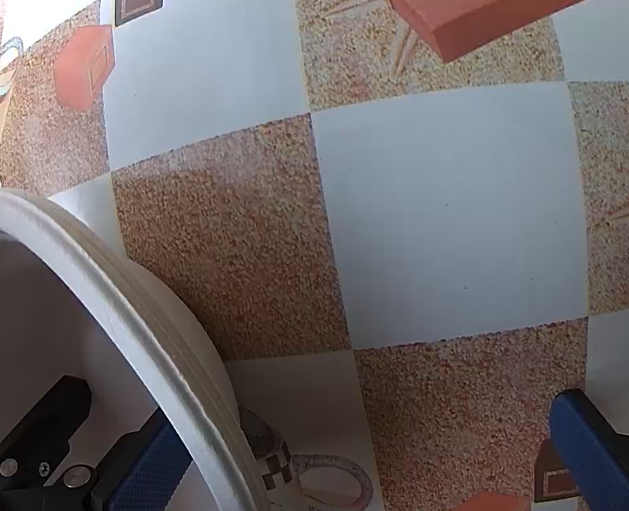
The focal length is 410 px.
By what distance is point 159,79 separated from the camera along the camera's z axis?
116 mm

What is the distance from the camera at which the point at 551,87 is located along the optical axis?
90mm

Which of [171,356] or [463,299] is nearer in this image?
[171,356]

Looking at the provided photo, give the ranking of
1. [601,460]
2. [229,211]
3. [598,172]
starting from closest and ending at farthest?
[601,460] → [598,172] → [229,211]

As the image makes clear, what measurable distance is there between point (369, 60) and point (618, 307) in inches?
3.96

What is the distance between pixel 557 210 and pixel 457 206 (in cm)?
2.8

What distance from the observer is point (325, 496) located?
0.429 feet

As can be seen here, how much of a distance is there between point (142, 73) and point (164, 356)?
0.312ft

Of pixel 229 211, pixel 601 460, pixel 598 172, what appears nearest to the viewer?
pixel 601 460

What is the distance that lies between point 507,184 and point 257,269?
0.243 ft

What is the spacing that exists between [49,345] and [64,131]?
84 mm

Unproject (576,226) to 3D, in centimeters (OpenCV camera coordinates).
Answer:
(7.1, -0.9, 9.5)

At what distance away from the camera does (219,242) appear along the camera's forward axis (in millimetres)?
121

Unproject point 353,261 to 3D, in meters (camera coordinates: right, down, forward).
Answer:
(0.011, 0.002, 0.112)

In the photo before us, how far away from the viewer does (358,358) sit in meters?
0.117

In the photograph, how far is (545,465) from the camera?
109 millimetres

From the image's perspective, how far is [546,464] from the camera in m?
0.109

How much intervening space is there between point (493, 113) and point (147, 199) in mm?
106

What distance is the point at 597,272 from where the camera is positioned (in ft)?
0.315

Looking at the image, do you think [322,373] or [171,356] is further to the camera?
[322,373]

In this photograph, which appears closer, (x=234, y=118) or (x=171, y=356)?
(x=171, y=356)

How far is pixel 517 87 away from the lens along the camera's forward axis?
93mm

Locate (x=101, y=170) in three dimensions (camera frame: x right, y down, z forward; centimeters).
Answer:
(-7.5, -2.9, 12.7)
